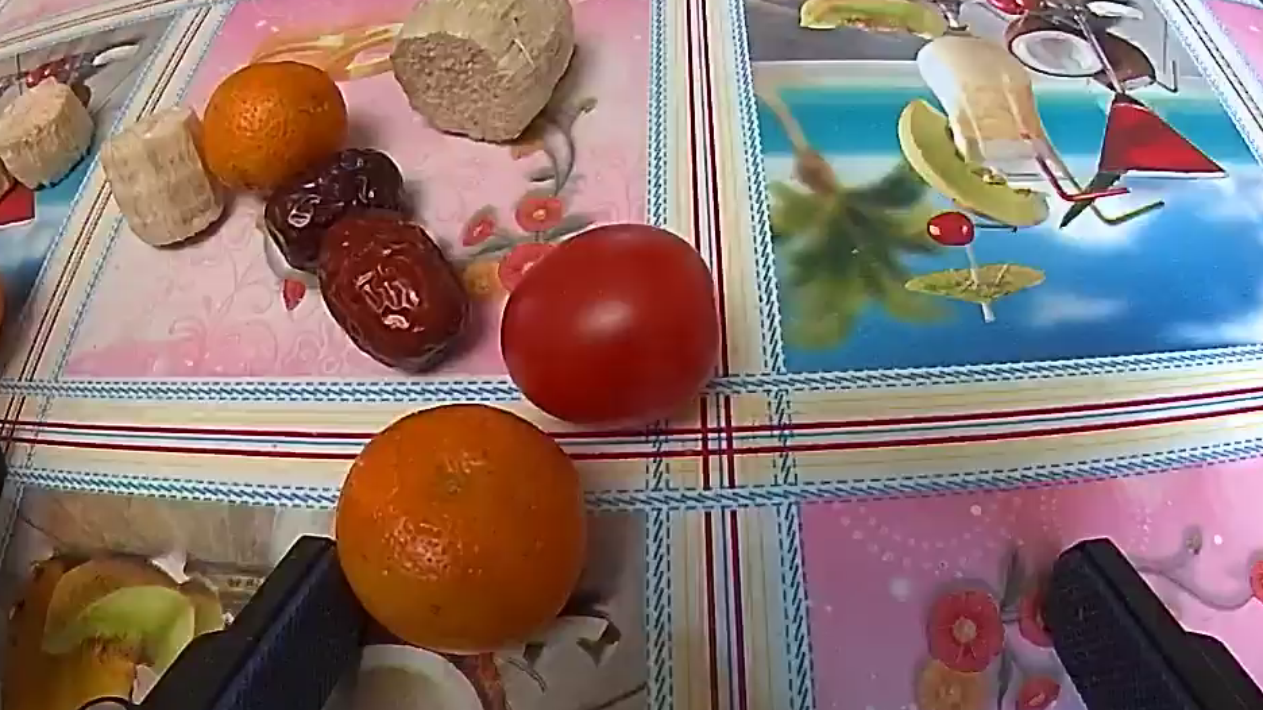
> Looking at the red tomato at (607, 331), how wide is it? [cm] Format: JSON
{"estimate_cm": 3.1}
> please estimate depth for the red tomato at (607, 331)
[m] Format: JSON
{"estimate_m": 0.112}
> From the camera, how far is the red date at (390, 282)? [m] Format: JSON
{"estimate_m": 0.126}
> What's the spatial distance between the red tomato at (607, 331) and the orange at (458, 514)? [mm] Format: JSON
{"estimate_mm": 32}
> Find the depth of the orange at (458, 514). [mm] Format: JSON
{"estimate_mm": 95}
